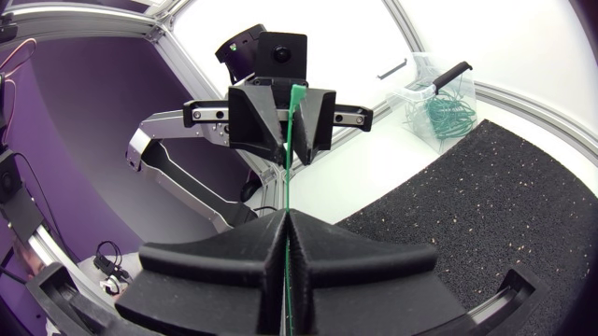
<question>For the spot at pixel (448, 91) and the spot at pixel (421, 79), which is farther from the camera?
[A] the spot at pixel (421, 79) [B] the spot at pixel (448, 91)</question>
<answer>A</answer>
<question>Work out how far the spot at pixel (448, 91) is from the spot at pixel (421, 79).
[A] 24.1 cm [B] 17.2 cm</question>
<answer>A</answer>
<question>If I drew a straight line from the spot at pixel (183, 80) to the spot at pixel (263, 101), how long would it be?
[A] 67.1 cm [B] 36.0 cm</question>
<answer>A</answer>
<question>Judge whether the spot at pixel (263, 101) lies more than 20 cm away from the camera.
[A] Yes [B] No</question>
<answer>B</answer>
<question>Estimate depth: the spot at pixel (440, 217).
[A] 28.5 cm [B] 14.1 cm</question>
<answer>A</answer>
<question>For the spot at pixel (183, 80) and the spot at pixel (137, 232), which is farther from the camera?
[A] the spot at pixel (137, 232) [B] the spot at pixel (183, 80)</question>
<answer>A</answer>
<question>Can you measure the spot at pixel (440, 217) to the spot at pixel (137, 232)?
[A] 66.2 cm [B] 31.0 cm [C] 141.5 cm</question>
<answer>C</answer>
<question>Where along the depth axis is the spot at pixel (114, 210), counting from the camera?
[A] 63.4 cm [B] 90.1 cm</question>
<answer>B</answer>
